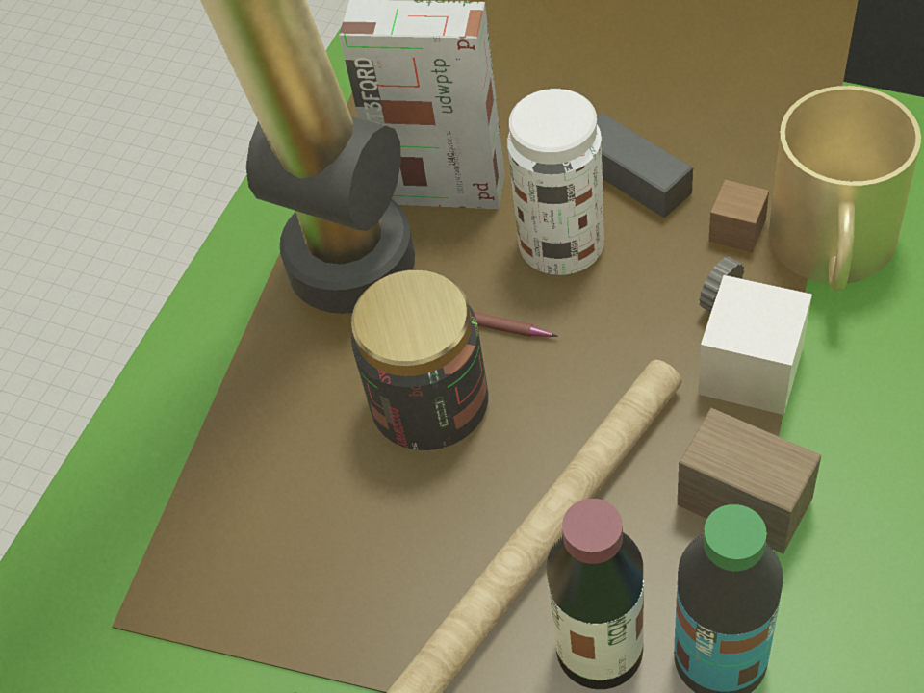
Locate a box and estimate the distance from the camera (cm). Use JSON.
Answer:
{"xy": [429, 95], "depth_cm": 93.8}

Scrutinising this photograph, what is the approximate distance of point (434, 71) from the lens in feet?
3.01

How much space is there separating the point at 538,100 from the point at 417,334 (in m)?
0.18

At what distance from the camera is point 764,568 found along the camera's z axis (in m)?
0.70

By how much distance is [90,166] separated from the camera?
226.5 cm

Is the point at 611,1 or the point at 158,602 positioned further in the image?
the point at 611,1

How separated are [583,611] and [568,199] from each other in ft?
0.99

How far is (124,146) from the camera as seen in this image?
7.490ft

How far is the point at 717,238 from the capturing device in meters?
0.98

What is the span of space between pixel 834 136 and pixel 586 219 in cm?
18.3

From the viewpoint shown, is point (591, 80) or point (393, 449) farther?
point (591, 80)

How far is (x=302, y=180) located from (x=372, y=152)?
0.05 m

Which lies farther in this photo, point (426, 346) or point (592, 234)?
point (592, 234)

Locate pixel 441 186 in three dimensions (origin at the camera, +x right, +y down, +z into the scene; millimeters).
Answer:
(-15, -116, 1012)

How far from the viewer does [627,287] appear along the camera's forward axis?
3.183 ft

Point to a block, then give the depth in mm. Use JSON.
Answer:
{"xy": [748, 474], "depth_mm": 813}

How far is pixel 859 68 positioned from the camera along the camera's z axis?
1.28 metres

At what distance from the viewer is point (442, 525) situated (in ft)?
2.88

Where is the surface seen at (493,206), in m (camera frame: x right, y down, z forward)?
(0.023, -0.103, 1.022)
